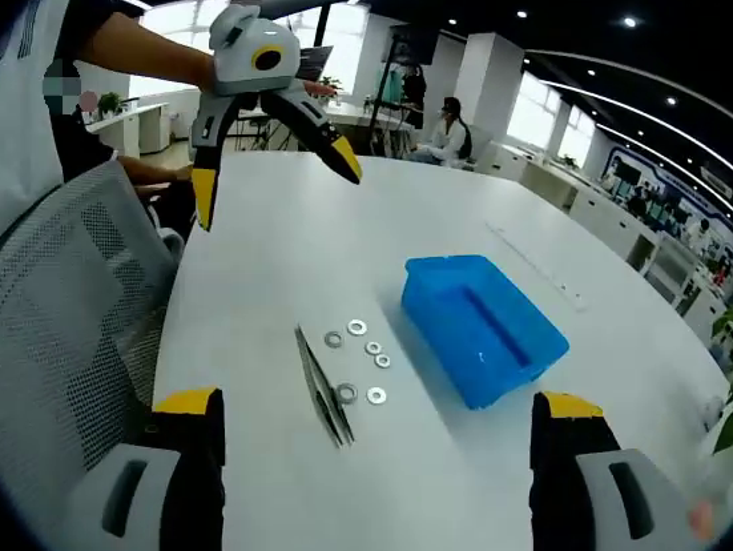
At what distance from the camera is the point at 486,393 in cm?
19.9

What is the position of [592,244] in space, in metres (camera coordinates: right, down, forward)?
(0.731, -0.097, 0.693)

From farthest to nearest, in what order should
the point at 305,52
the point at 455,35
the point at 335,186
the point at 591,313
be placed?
the point at 455,35 > the point at 305,52 > the point at 335,186 > the point at 591,313

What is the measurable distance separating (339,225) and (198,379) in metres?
0.316

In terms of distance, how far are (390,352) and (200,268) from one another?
0.242 meters

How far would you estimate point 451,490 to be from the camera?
0.156 m

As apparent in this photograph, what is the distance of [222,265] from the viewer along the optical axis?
312 mm

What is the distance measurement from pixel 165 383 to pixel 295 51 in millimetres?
302

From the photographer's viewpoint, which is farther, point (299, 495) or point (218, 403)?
point (299, 495)

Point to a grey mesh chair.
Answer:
[47, 329]

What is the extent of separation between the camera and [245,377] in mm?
208

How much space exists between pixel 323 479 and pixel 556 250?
2.159ft

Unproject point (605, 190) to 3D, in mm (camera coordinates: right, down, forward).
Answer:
(4007, -1406, 3293)

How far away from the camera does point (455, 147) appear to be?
2.124 m

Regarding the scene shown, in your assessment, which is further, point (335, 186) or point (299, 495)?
point (335, 186)

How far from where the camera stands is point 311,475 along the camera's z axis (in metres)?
0.155

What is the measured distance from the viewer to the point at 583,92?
3.192 metres

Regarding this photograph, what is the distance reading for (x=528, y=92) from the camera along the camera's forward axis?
3656 mm
